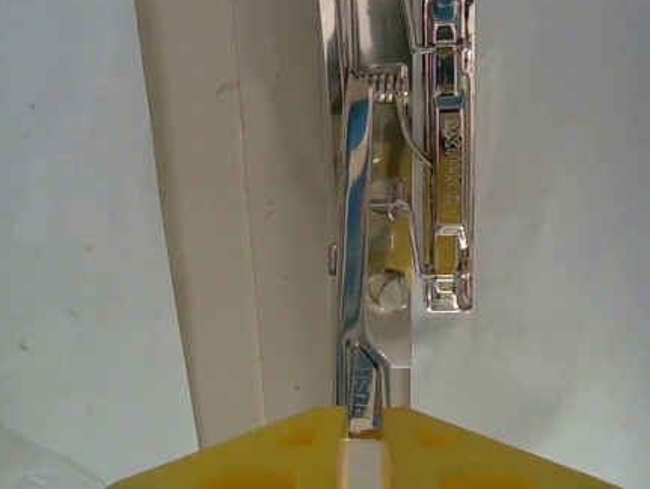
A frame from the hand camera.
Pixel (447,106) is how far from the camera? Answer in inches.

4.6 in

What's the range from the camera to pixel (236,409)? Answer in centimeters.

15.3 cm

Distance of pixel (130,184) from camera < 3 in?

no

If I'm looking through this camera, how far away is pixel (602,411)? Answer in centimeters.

13.8 cm

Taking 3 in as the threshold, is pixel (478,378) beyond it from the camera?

yes

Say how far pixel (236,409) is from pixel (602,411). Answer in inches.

3.5 in

